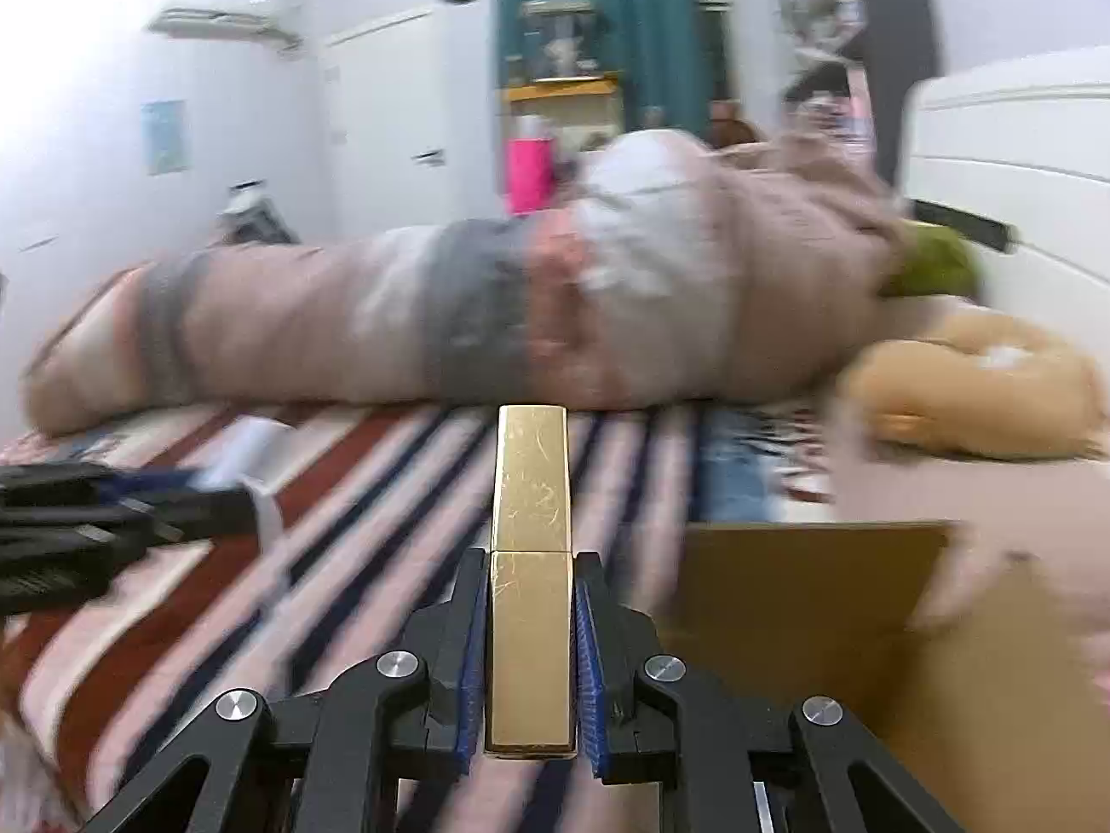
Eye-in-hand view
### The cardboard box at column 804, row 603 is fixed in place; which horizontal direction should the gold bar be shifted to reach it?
right

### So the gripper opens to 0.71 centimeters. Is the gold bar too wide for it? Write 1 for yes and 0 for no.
1

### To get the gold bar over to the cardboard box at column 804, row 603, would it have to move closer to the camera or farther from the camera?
farther

